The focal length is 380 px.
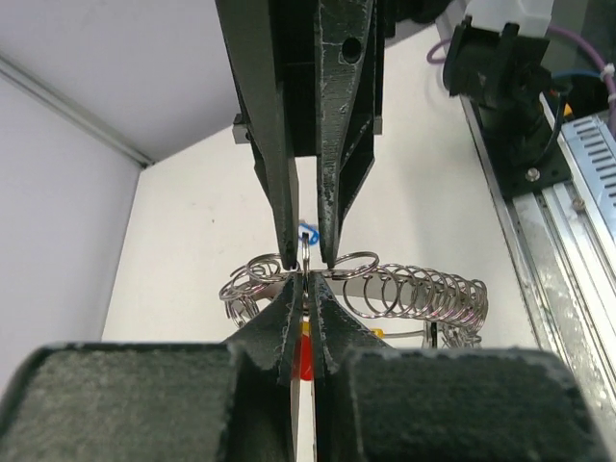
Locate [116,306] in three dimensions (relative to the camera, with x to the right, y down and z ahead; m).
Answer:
(-0.371, 0.139, 0.726)

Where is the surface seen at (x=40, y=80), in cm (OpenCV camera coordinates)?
(-53.0, -30.6, 74.0)

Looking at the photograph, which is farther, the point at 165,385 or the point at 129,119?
the point at 129,119

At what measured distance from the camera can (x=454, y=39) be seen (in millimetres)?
368

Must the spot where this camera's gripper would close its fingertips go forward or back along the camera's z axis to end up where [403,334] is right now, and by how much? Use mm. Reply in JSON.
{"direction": "forward", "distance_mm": 269}

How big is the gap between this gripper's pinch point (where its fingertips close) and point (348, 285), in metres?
0.025

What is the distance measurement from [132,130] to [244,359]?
0.954 meters

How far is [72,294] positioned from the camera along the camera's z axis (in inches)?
27.99

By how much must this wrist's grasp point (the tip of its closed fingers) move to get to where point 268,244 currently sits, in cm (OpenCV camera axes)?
(-6.3, -0.2, 43.6)

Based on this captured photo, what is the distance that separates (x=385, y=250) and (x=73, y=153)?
2.286ft

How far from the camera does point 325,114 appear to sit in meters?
0.142

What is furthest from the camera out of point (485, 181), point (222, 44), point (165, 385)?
point (222, 44)

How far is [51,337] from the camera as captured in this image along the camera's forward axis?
2.158 feet

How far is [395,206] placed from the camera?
498mm

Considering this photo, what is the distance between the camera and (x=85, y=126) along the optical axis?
822mm

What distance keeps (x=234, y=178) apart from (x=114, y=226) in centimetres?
33.1

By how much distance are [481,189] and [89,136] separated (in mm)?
812

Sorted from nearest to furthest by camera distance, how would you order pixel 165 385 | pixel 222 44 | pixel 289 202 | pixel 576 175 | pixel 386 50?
pixel 165 385 < pixel 289 202 < pixel 576 175 < pixel 386 50 < pixel 222 44

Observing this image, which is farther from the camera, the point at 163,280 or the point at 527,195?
the point at 163,280

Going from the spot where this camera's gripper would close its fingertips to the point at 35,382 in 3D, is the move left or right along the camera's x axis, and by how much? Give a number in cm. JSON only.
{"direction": "left", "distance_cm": 2.4}

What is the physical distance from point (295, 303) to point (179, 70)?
745mm

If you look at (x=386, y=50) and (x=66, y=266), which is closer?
(x=386, y=50)

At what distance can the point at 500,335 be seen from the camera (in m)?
0.373

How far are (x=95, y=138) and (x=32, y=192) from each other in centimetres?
20.8

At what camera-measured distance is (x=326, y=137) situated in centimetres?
14.2

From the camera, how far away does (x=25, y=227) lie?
26.36 inches

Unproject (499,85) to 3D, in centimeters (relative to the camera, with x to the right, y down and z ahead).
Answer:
(17.9, -14.1, 35.1)
